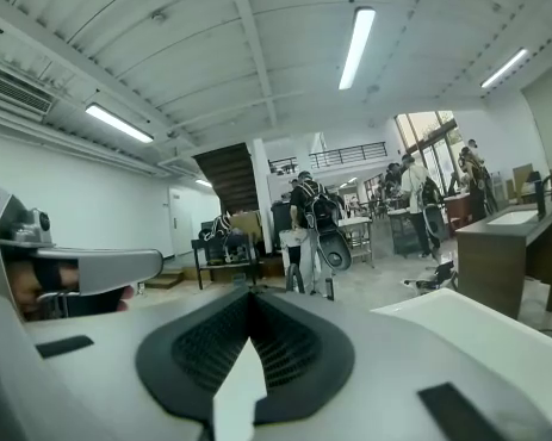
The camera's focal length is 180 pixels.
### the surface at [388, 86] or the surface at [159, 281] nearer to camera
the surface at [388, 86]

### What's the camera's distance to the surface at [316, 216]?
6.7ft

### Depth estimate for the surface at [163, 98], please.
6.0ft

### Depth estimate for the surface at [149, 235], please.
12.0ft

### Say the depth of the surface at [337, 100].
9.1ft

